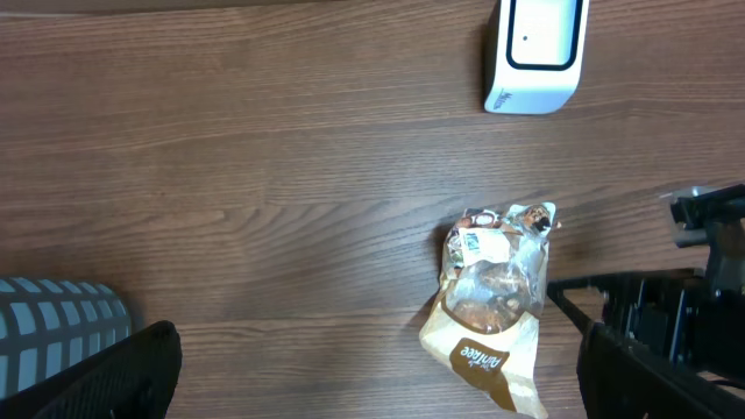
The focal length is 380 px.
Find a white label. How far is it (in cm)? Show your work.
Pixel: (484, 243)
Endpoints: (461, 246), (509, 246)
Apparent size = 509 - 461 = 48 px
Actual size ~ 4.2 cm
Distance = focal length * actual size / apparent size = 380 * 4.2 / 48 = 33.2 cm
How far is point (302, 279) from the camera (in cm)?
41.7
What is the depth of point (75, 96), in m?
0.447
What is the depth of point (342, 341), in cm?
40.7
